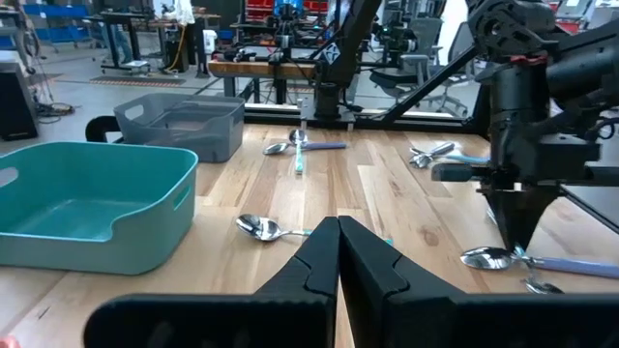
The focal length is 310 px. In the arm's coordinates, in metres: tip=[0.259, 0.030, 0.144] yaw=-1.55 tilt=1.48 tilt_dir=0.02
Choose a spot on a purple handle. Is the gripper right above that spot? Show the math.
Purple handle: at (564, 265)
Spot straight below the gripper: below the picture
Gap right in the picture ≈ 0.264 m
Gap up in the picture ≈ 0.169 m
Picture right, in the arm's axes = (cos(yaw), sin(yaw)) = (cos(-1.55), sin(-1.55)) = (0.021, -1.000)
Picture up, in the arm's axes = (-sin(yaw), cos(yaw)) = (1.000, 0.021)
Move = gap right × picture right + gap up × picture up = 0.264 × (0.021, -1.000) + 0.169 × (1.000, 0.021) = (0.175, -0.260) m
New position = tip + move = (0.259, 0.030) + (0.175, -0.260) = (0.434, -0.230) m
Length of the move = √(0.175² + (-0.260)²) = 0.313 m
Lined up (within 0.02 m)? 0.313 ≥ 0.02, so no
